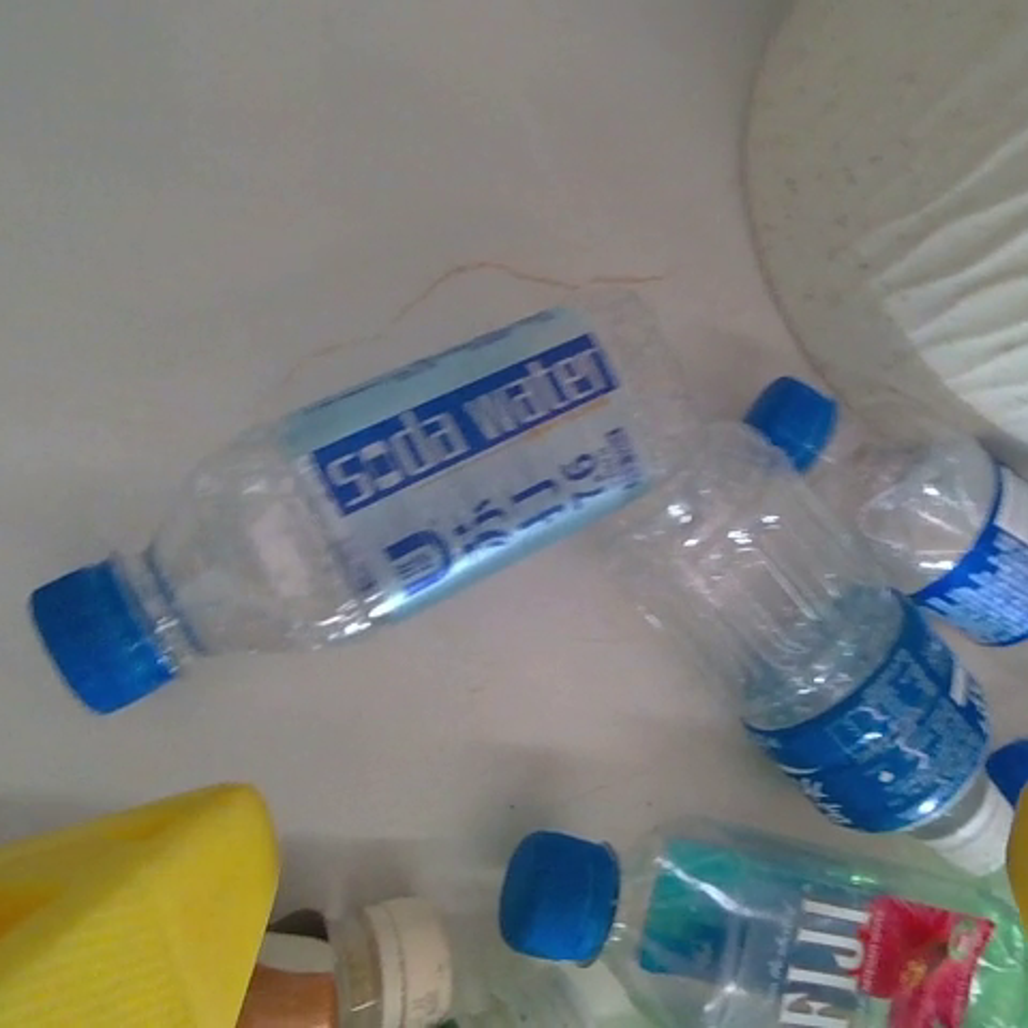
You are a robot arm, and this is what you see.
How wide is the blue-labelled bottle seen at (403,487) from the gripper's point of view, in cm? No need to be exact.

5 centimeters

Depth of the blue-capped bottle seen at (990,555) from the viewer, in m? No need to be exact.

0.26 meters

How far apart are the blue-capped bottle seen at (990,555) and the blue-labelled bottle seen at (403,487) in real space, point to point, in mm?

178 millimeters

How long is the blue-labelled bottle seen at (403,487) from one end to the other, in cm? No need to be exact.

16 centimeters

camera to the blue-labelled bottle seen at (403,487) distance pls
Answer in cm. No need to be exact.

19 centimeters

